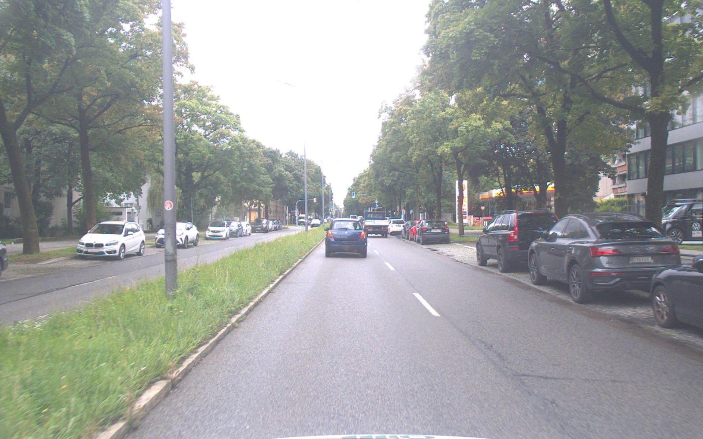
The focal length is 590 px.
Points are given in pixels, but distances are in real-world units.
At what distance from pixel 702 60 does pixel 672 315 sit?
7.10 meters

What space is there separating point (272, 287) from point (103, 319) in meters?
5.70

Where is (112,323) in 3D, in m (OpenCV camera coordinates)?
(-2.66, 1.11, 6.42)

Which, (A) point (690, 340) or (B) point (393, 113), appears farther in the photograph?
(B) point (393, 113)

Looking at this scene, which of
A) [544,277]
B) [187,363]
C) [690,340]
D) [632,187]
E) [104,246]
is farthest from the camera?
[632,187]

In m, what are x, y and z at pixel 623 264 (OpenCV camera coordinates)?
(4.86, 0.85, 10.79)

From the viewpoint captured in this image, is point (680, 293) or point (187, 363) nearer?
point (187, 363)

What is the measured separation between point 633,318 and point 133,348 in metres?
8.06

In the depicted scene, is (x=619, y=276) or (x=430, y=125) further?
(x=430, y=125)

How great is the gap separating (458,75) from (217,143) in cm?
3498

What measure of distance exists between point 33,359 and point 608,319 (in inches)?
350

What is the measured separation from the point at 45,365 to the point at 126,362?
66 cm

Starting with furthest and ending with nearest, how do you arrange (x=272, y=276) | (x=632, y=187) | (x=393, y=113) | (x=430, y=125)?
(x=632, y=187), (x=393, y=113), (x=430, y=125), (x=272, y=276)

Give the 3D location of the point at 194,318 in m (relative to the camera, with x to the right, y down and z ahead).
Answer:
(-1.92, 1.15, 6.98)

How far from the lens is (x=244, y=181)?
76.5m

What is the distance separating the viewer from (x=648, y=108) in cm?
1347

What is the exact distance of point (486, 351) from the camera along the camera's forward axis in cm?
697

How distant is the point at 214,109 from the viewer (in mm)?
49155

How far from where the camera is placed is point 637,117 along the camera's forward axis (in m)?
15.0

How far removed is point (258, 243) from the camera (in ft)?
69.9

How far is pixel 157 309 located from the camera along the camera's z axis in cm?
643

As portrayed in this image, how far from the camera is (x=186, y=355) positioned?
592 cm

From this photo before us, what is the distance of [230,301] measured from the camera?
8.49 m
